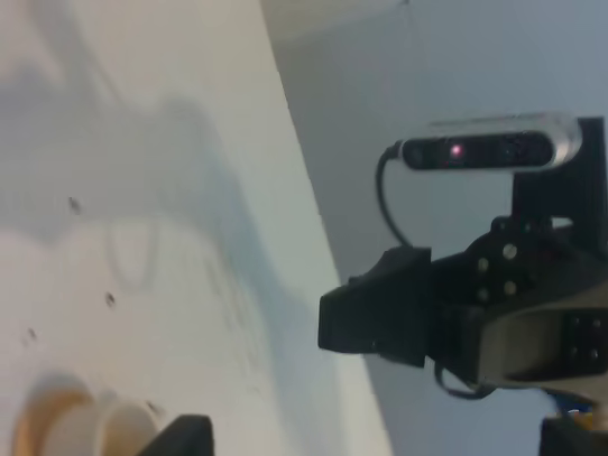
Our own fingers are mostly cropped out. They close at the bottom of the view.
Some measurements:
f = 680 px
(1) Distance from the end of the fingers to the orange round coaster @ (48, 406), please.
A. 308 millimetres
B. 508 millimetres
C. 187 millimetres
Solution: A.
